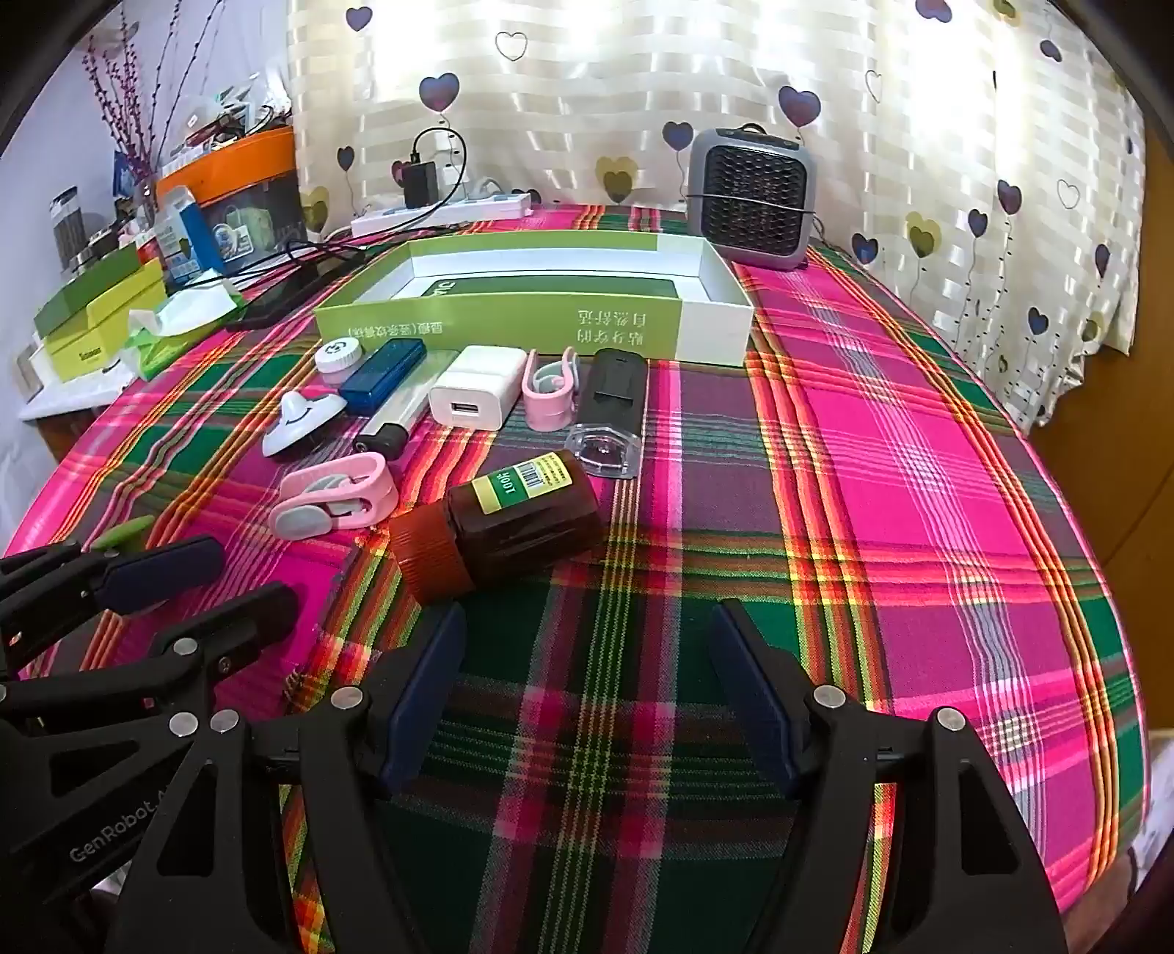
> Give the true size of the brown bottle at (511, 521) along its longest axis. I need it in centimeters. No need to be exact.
5 centimeters
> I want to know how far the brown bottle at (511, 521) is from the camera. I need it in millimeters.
113 millimeters
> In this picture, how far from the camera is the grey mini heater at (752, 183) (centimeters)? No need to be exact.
31 centimeters
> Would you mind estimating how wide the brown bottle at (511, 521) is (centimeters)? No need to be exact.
3 centimeters
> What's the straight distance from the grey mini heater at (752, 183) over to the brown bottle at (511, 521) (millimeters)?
375 millimeters
